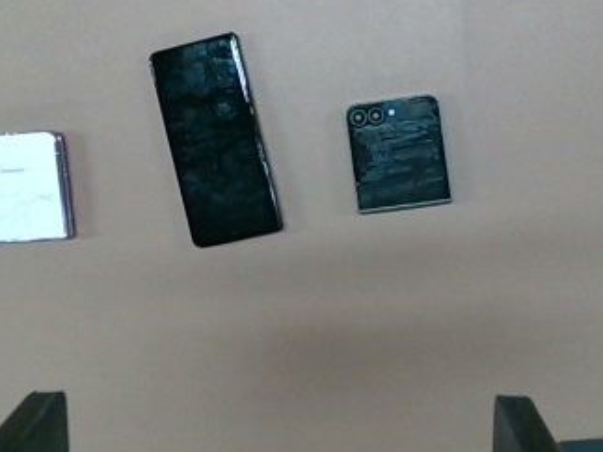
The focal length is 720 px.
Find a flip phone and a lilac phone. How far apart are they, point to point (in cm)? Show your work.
Flip phone: pixel (397, 155), depth ~ 55.1 cm
Lilac phone: pixel (23, 188), depth ~ 56.6 cm
Difference in the image plane ~ 29.4 cm
Depth difference = 56.6 - 55.1 = 1.5 cm
Straight-line distance = sqrt(difference in the image plane**2 + depth difference**2) = sqrt(29.4**2 + 1.5**2) = 29.4 cm
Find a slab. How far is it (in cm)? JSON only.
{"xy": [213, 140], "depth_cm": 55.8}
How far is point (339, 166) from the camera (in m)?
0.56
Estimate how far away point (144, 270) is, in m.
0.58
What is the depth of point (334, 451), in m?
0.57
